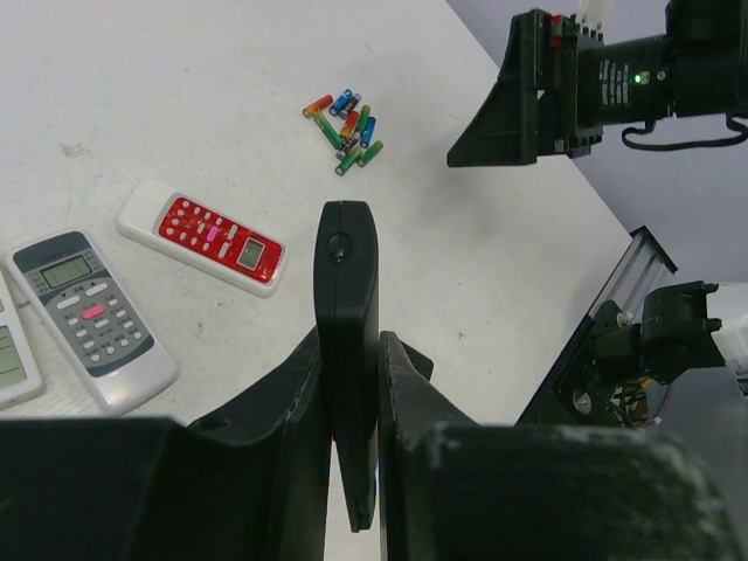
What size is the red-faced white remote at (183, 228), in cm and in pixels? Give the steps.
Real size ≈ 13.0 cm
Edge pixels: (126, 201), (280, 273)
Size in the image = √((280 − 126)² + (273 − 201)²) = 170 px
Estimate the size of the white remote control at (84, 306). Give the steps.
Real size ≈ 13.1 cm
Edge pixels: (41, 241), (147, 399)
Size in the image = √((147 − 41)² + (399 − 241)²) = 190 px
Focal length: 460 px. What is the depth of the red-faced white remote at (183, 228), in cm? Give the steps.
Depth = focal length × real size / size in the image = 460 × 13.0 / 170 = 35.2 cm
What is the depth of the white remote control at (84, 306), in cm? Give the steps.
Depth = focal length × real size / size in the image = 460 × 13.1 / 190 = 31.7 cm
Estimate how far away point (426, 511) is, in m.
0.032
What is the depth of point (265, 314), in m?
0.390
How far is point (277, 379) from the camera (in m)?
0.100
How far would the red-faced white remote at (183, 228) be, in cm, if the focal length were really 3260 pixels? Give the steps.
Depth = focal length × real size / size in the image = 3260 × 13.0 / 170 = 249.3 cm
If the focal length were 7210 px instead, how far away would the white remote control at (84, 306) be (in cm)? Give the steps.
Depth = focal length × real size / size in the image = 7210 × 13.1 / 190 = 497.1 cm
